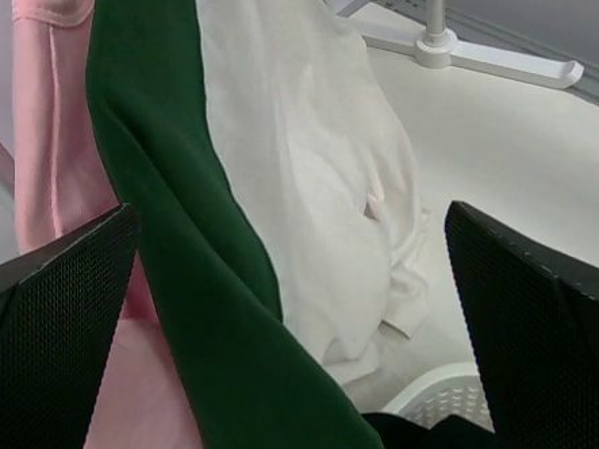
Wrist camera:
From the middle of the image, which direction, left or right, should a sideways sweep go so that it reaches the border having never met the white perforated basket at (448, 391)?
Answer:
left
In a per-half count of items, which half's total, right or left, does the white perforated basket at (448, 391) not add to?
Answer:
left
